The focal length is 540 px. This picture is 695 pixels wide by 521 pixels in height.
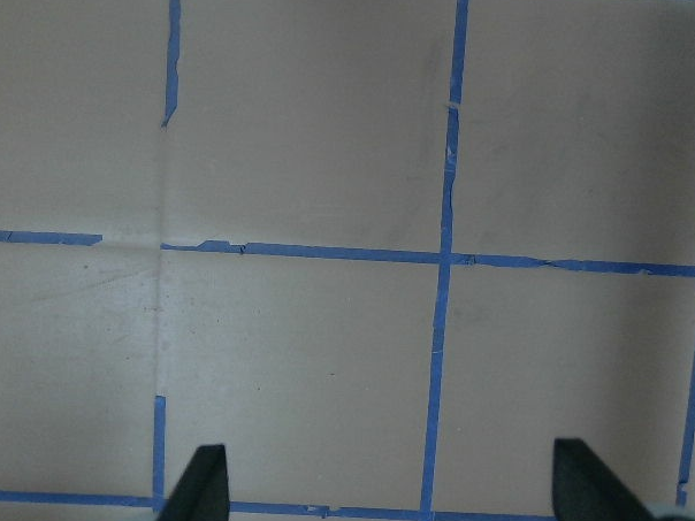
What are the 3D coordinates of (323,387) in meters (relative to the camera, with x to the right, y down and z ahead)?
(-0.021, 0.115, 0.485)

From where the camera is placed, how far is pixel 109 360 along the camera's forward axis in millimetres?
481

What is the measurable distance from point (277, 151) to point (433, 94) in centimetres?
14.3

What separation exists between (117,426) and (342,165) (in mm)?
312

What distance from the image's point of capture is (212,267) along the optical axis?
18.68 inches

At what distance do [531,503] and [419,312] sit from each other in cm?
20.9

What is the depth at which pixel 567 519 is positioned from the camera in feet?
0.444

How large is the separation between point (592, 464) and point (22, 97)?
510 millimetres

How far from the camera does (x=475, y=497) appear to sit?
496 millimetres

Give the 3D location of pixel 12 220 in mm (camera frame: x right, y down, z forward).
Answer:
(-295, -35, 469)

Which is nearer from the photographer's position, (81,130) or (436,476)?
(81,130)

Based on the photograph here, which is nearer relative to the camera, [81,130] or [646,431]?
[81,130]

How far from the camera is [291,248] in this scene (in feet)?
1.554

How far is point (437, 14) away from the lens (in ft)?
1.498

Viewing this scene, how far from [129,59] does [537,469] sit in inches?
20.35

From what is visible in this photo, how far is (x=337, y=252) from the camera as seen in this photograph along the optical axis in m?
0.475

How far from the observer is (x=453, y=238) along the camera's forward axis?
0.475m

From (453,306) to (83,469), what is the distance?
0.371 meters

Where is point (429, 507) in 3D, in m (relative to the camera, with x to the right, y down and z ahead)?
(0.076, 0.230, 0.497)

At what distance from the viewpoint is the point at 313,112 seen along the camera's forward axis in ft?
1.520

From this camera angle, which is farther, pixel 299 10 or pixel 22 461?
pixel 22 461
